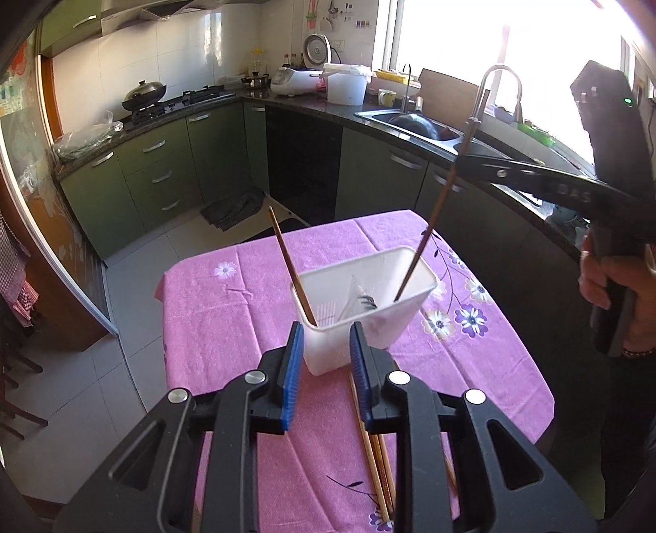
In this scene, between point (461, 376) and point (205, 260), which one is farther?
point (205, 260)

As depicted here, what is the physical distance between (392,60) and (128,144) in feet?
5.437

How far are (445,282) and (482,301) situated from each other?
0.090 meters

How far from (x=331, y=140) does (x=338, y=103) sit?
0.274 metres

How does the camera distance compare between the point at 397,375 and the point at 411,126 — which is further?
the point at 411,126

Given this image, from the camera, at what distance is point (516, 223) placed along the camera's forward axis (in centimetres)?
60.0

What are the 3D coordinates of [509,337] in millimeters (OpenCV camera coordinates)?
(347, 130, 373)

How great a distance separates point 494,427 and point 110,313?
5.423 ft

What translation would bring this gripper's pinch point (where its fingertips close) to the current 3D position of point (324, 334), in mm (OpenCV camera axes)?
(-1, 22, 81)

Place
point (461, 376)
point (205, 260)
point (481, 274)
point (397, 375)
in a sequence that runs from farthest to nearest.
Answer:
point (481, 274) → point (205, 260) → point (461, 376) → point (397, 375)

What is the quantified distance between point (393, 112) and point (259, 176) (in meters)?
1.041

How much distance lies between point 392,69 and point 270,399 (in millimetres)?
1762

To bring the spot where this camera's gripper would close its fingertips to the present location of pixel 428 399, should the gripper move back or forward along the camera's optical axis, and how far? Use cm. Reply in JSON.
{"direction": "back", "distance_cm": 6.3}

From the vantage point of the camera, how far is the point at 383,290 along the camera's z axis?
0.982ft

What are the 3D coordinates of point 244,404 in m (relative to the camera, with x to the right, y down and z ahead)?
(-0.025, 0.042, 0.067)

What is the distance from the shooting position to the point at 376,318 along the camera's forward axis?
23.3cm

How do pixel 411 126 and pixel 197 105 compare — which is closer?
pixel 411 126

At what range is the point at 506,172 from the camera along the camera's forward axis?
0.414 ft

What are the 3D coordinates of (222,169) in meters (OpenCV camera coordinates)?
(-0.731, -0.695, 1.578)

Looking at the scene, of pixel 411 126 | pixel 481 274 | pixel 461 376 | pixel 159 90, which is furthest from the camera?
pixel 159 90

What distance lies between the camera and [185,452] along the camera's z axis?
50 mm

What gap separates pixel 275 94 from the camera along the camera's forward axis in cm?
125.5

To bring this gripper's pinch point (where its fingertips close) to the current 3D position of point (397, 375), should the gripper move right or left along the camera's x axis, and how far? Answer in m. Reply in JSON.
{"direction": "right", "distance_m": 0.025}

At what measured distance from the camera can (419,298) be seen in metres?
0.247

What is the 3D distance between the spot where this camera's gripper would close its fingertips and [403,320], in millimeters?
176

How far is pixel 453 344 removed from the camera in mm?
366

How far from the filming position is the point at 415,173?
2.656 ft
